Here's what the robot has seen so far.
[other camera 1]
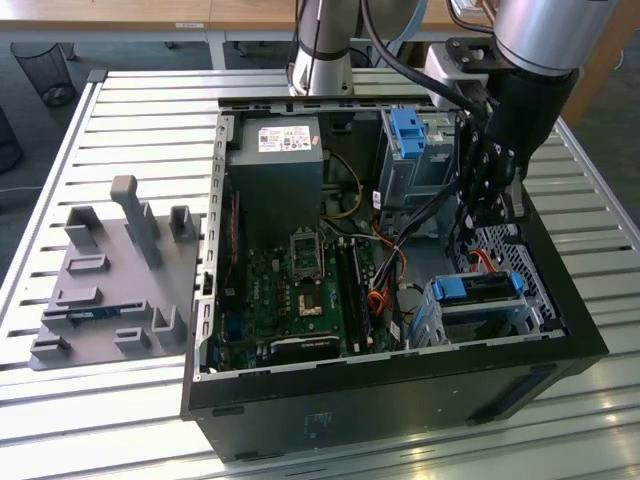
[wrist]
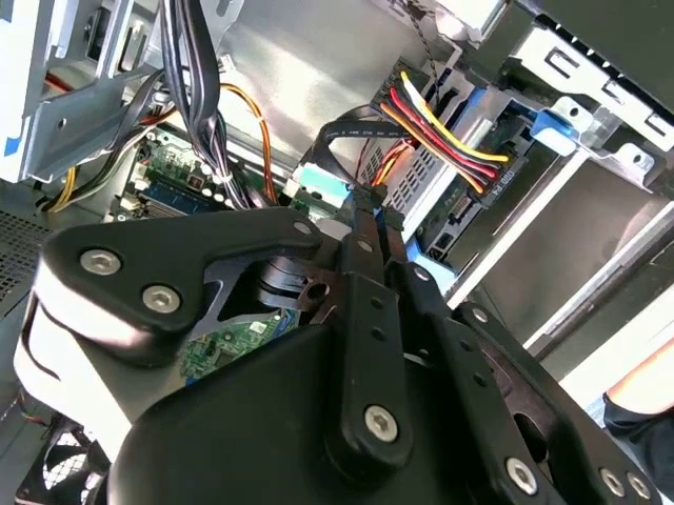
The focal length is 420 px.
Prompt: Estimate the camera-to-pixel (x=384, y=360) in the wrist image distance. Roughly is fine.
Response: approx. 8 cm

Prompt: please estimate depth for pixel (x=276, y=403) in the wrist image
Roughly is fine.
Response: approx. 7 cm

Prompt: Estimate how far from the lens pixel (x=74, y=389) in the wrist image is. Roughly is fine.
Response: approx. 7 cm

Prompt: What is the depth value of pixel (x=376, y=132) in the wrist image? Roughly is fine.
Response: approx. 20 cm

